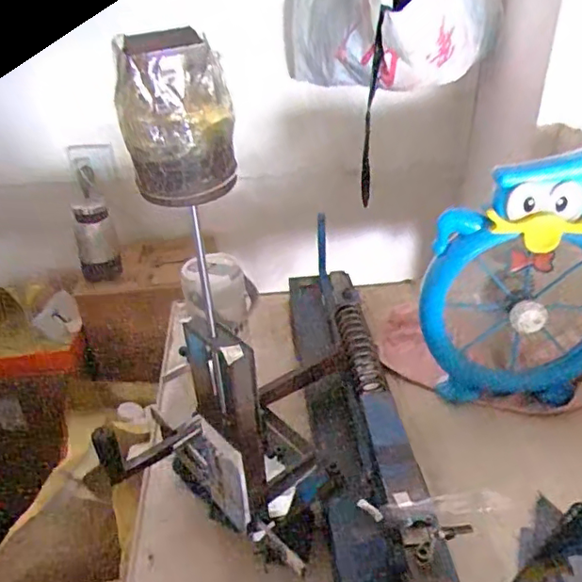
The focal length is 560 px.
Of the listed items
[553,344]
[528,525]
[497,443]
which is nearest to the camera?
[528,525]

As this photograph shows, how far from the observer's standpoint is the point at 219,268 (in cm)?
75.0

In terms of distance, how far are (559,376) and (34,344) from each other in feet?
3.475

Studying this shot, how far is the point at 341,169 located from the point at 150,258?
0.443m

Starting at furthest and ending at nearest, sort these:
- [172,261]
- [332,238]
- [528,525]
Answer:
[332,238]
[172,261]
[528,525]

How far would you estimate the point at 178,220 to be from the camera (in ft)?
3.725

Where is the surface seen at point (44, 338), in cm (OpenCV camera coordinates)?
(-55.3, 10.7, 126.3)

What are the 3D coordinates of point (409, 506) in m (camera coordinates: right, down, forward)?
(0.084, 0.153, 0.401)

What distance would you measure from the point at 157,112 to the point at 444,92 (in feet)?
2.897

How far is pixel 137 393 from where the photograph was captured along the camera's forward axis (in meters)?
1.168

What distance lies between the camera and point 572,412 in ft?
2.243

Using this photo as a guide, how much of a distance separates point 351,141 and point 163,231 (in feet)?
1.393

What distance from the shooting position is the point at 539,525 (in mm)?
566

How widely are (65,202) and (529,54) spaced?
977 mm

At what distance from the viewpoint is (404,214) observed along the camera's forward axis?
1.336 m

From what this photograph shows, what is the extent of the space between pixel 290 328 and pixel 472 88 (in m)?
0.594

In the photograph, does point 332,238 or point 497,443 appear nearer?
point 497,443

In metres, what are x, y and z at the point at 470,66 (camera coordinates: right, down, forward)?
(0.319, -0.399, 0.999)

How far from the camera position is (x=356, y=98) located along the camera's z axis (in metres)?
1.017

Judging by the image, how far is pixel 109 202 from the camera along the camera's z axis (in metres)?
1.198

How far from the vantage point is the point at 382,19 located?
0.728 m

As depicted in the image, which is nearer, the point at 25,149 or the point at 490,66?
the point at 490,66

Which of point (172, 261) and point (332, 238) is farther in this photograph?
point (332, 238)
